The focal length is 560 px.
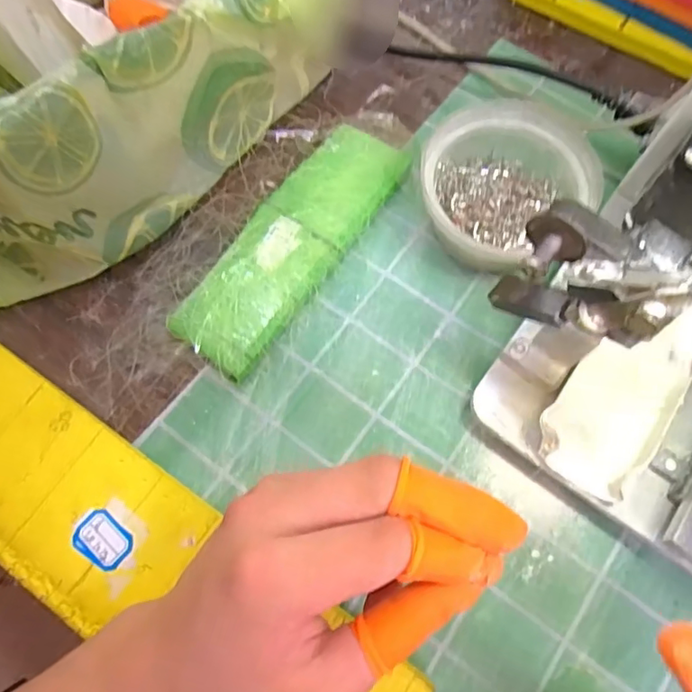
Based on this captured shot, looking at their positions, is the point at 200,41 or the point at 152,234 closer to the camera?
the point at 200,41

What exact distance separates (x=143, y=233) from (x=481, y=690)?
30.5 centimetres

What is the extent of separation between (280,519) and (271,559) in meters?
0.014

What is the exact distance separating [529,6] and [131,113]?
1.028 ft

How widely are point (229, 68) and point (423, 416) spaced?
23.5 centimetres

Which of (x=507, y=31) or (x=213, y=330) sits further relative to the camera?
(x=507, y=31)

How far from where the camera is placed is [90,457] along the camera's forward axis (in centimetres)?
29.6

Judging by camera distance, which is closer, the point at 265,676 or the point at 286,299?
the point at 265,676

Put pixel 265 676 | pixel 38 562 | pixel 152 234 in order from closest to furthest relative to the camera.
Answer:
1. pixel 265 676
2. pixel 38 562
3. pixel 152 234

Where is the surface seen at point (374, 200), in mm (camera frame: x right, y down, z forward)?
(18, -93, 358)

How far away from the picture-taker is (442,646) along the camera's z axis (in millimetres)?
280

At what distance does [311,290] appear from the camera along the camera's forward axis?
0.335 m

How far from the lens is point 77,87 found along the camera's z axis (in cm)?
26.3

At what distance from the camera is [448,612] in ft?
0.670

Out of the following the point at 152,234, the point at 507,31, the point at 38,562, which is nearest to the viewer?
the point at 38,562

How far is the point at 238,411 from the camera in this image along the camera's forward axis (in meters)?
0.318

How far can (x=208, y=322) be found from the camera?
0.324 metres

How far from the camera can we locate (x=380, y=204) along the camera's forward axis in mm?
358

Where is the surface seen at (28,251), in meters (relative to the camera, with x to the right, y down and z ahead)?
(-0.190, -0.056, 0.337)

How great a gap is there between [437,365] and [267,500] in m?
0.162

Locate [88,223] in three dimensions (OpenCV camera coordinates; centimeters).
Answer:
(-13.8, -6.6, 30.1)

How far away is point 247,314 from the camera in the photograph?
0.327 meters
